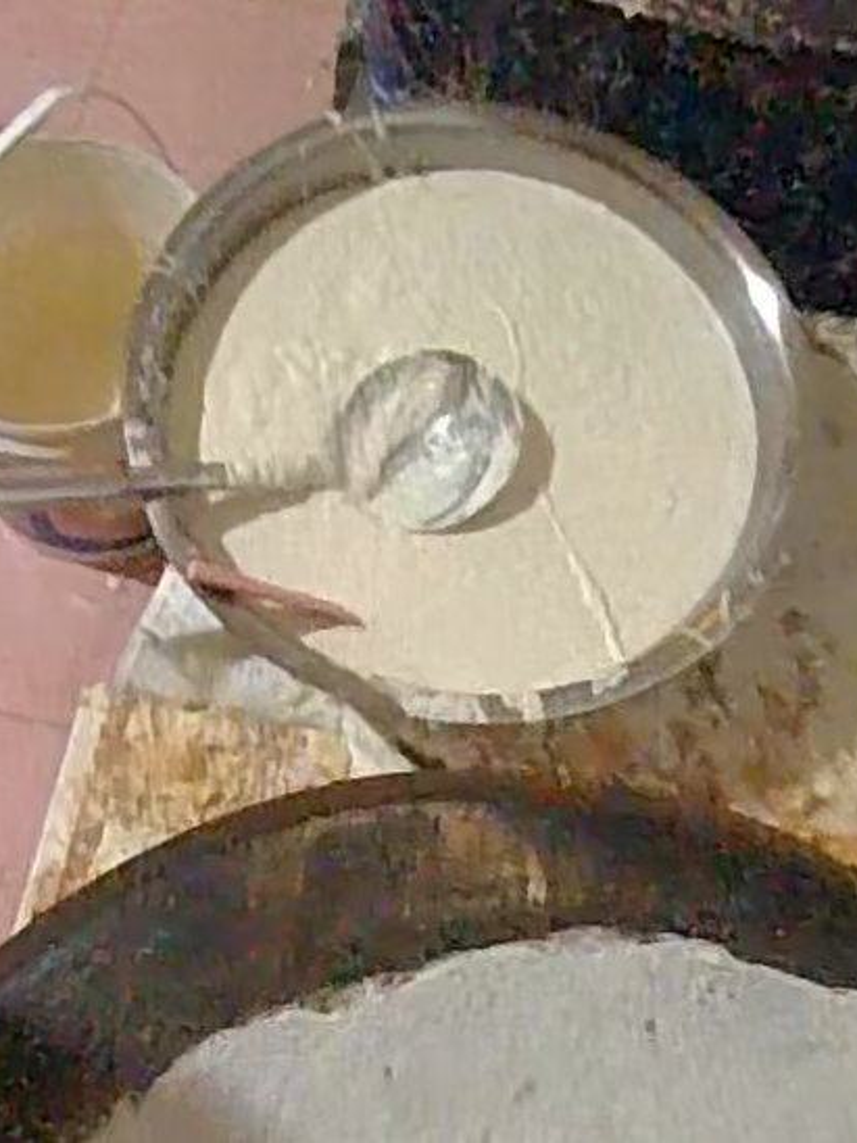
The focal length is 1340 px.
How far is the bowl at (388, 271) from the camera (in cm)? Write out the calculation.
Opposite edges: (123, 409), (799, 409)
True size ≈ 40.9 cm
Apparent size = 799 − 123 = 676 px
Distance from the camera = focal length × true size ÷ apparent size = 1340 × 40.9 ÷ 676 = 81.1 cm
